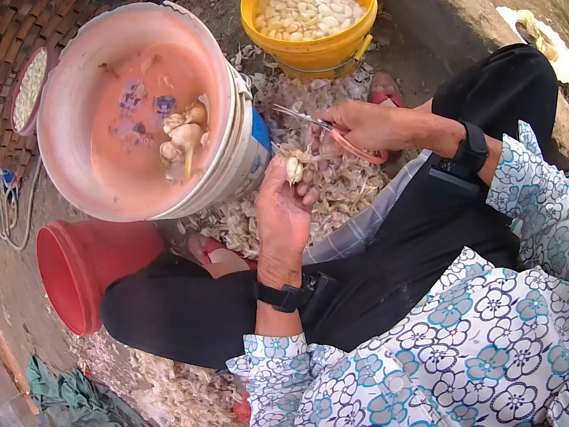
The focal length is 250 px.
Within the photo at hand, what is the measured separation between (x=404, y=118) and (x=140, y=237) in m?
0.748

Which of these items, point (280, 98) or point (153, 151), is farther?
point (280, 98)

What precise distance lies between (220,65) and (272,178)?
16.6 cm

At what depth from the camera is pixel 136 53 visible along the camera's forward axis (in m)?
0.317

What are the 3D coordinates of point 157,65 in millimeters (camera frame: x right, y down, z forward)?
(-223, -252, 340)

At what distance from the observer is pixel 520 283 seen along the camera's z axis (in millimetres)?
138

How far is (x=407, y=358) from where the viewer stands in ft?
0.532

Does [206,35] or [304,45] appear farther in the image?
[304,45]

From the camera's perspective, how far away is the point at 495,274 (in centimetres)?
16.5

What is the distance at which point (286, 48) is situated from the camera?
15.12 inches

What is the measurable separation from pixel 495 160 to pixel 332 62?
377 millimetres

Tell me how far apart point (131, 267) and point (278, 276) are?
0.529 metres

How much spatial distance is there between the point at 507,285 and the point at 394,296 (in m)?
0.122

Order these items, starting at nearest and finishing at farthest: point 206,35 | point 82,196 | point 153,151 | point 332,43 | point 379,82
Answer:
point 206,35
point 82,196
point 332,43
point 153,151
point 379,82

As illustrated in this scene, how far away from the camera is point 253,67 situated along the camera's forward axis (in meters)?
0.647

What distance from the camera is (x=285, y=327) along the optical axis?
28.0cm

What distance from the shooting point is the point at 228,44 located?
64.7cm

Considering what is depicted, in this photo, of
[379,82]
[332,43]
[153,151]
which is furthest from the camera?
[379,82]

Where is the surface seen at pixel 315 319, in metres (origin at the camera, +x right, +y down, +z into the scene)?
(0.039, 0.140, 0.311)

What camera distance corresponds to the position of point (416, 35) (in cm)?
50.1

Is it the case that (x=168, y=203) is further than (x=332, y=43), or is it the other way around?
(x=332, y=43)

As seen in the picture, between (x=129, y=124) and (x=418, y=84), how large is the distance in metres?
0.690

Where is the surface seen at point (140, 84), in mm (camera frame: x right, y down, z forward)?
(-256, -222, 348)
